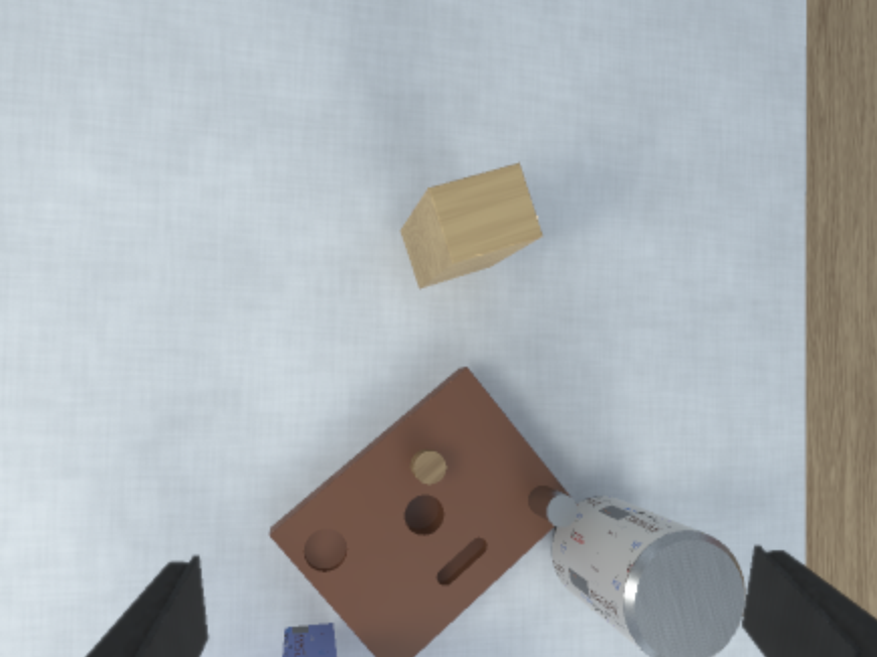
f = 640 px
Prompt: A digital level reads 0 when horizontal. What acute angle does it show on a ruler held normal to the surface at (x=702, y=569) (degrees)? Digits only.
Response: 90

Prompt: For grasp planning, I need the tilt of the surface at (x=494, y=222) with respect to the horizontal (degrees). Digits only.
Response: 0

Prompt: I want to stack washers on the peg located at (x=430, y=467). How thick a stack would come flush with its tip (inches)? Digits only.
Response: 0.5

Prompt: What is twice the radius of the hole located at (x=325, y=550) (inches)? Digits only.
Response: 1.0

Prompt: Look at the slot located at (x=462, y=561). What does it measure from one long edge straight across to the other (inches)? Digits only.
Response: 0.5

